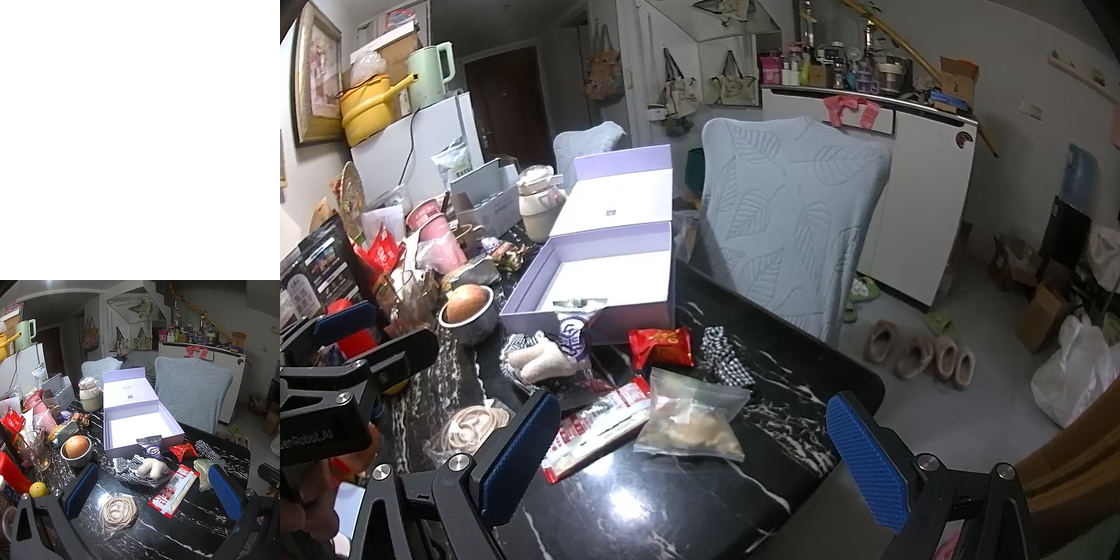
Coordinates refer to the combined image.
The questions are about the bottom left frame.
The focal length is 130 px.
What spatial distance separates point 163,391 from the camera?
0.746m

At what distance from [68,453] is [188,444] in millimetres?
334

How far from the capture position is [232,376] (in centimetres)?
49.9

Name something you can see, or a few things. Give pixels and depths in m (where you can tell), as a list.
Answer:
- checked scrunchie (206, 449): 0.328 m
- apple (76, 450): 0.310 m
- glass (34, 450)
- black marble table (196, 517): 0.204 m
- cream jug (89, 397): 0.547 m
- beige plush (151, 469): 0.248 m

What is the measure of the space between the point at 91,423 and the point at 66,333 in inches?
141.84

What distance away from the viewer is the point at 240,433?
138.3 cm

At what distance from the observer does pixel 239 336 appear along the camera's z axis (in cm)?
98.7

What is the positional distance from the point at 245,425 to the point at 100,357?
252.4 centimetres

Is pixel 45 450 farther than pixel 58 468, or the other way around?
pixel 45 450

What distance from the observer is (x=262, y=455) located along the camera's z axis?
1034 millimetres

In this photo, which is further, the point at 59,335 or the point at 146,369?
the point at 59,335

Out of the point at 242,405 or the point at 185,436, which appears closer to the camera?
the point at 185,436

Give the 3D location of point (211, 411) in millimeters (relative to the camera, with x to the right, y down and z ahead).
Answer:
(363, -46, 608)

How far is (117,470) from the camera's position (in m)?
0.284

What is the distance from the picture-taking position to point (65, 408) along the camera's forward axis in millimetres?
648

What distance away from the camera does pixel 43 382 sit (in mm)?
567

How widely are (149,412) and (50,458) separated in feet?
1.382

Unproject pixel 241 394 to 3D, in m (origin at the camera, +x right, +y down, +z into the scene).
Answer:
(1.954, -0.524, 1.982)
